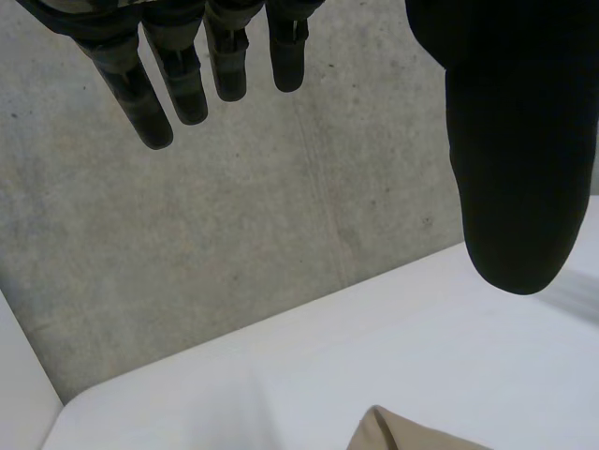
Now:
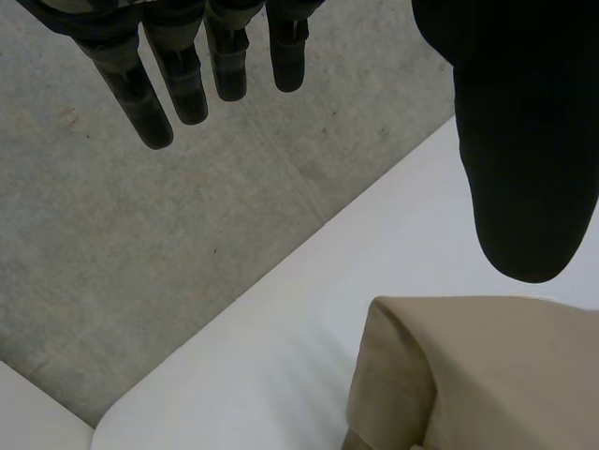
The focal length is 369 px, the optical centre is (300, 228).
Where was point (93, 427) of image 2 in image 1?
[63, 403]
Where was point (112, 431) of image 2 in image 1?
[80, 415]
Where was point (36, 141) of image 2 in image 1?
[121, 130]
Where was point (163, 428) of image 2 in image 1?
[129, 433]
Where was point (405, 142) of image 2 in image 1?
[445, 238]
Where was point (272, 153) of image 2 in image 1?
[319, 207]
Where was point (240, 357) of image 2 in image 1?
[224, 390]
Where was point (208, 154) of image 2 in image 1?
[262, 189]
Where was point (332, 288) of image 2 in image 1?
[333, 355]
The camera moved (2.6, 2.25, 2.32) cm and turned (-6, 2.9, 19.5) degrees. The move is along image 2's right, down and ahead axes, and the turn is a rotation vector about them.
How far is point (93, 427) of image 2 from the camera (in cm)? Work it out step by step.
In image 1: (63, 403)
Lens distortion: small
Without the rotation = (63, 403) rotated by (6, -2.9, -19.5) degrees = (115, 432)
Disparity in x = 115 - 93 = 22 px
Pixels from centre = 115 - 300 = -185 px
Depth = (focal length * move right - pixels from centre * move ahead) / disparity = (369 * 2.6 - (-185) * 2.32) / 22 = (959.4 - (-429.2)) / 22 = 1388.6 / 22 = 63.1 cm
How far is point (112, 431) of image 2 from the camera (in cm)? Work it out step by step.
In image 1: (80, 415)
Lens distortion: small
Without the rotation = (80, 415) rotated by (6, -2.9, -19.5) degrees = (135, 436)
Disparity in x = 135 - 112 = 23 px
Pixels from centre = 135 - 300 = -165 px
Depth = (focal length * move right - pixels from centre * move ahead) / disparity = (369 * 2.6 - (-165) * 2.32) / 23 = (959.4 - (-382.8)) / 23 = 1342.2 / 23 = 58.4 cm
